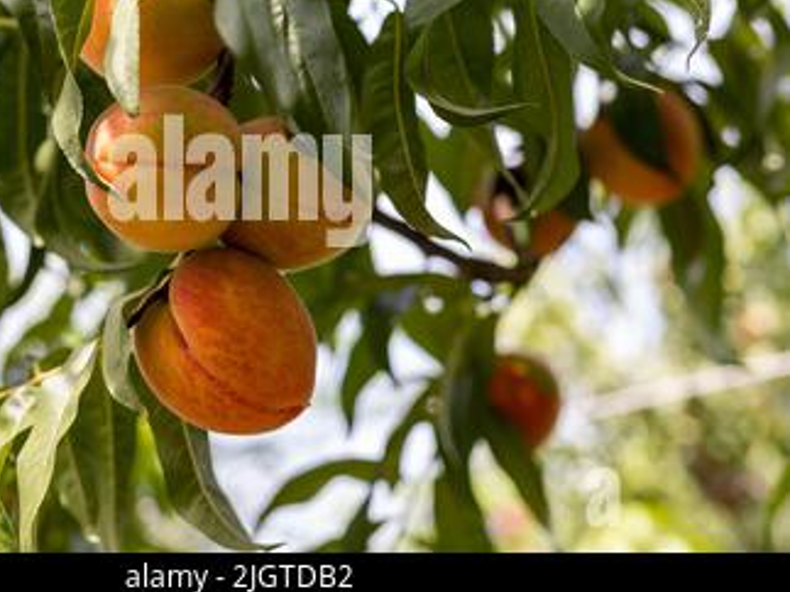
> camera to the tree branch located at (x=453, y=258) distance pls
about 131.6 centimeters
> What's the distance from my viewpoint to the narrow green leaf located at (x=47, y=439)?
about 99.6 centimeters
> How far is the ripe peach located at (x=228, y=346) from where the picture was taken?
about 94.3 centimeters
